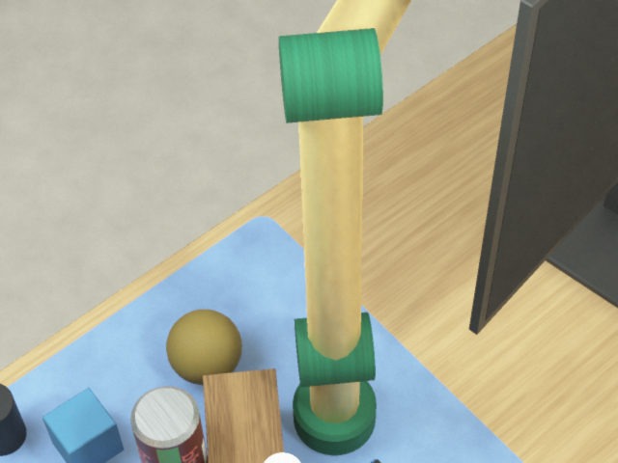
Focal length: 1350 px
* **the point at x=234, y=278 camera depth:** 126.3 centimeters
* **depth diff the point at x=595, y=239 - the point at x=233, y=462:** 19.7 centimeters
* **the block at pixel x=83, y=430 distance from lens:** 111.7 centimeters
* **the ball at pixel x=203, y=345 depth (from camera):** 114.9 centimeters
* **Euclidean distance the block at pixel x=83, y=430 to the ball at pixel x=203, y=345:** 12.2 centimeters
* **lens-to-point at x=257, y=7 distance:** 244.7 centimeters
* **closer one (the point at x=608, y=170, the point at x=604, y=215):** the point at x=608, y=170
